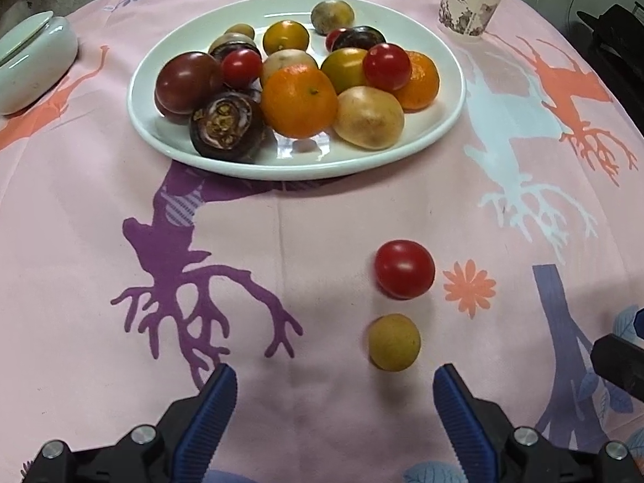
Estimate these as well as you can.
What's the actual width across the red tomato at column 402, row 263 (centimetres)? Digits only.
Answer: 3.1
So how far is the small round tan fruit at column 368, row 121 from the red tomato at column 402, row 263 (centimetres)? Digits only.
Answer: 8.7
